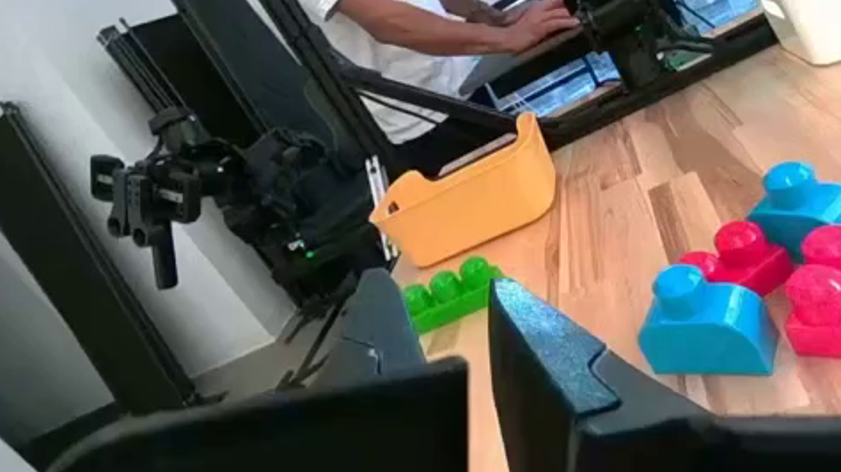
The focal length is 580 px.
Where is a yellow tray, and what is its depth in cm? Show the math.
Position in the image: (444, 215)
Edges: (388, 237), (549, 157)
Apparent size = √((549 − 388)² + (237 − 157)²) = 180 px
Actual size ≈ 19.3 cm
Depth = focal length × actual size / apparent size = 580 × 19.3 / 180 = 62.2 cm
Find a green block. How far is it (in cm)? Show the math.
Position in the image: (453, 297)
Edges: (445, 272), (464, 315)
Apparent size = √((464 − 445)² + (315 − 272)²) = 47 px
Actual size ≈ 4.2 cm
Depth = focal length × actual size / apparent size = 580 × 4.2 / 47 = 51.8 cm
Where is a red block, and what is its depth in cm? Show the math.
Position in the image: (753, 263)
Edges: (715, 240), (771, 292)
Apparent size = √((771 − 715)² + (292 − 240)²) = 76 px
Actual size ≈ 4.2 cm
Depth = focal length × actual size / apparent size = 580 × 4.2 / 76 = 32.1 cm
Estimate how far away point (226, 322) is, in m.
3.15
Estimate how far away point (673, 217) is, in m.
0.46
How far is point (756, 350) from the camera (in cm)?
28.2
